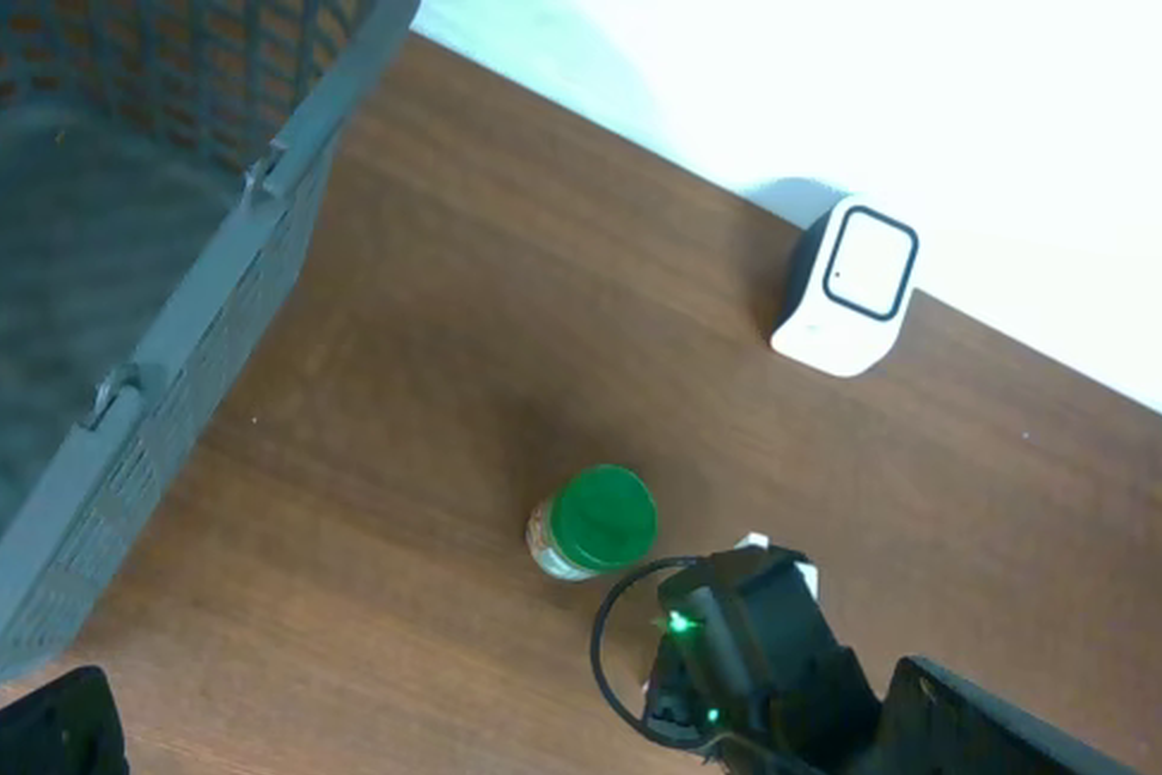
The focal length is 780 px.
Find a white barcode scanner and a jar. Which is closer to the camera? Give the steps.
White barcode scanner: pixel (857, 247), depth: about 64.0 cm
Jar: pixel (591, 527), depth: about 49.9 cm
Comparison: 49.9 < 64.0
Closer to the camera: jar
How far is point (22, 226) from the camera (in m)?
0.532
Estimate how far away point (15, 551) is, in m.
0.231
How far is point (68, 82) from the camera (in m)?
0.543
